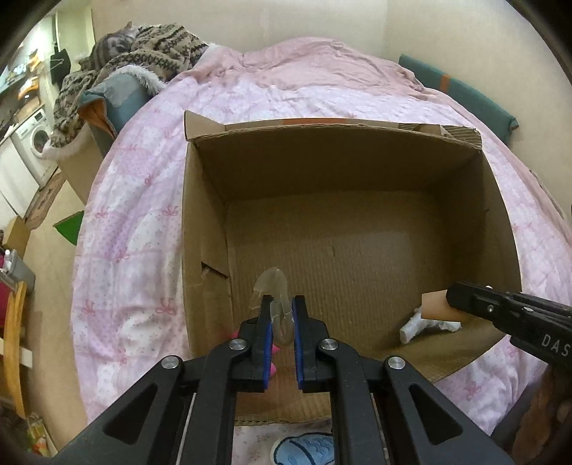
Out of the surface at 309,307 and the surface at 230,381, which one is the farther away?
The surface at 309,307
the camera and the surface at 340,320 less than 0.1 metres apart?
Nope
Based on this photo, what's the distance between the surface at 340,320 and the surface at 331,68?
1.220 metres
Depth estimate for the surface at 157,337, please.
0.189 metres
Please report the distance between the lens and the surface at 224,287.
0.183 metres
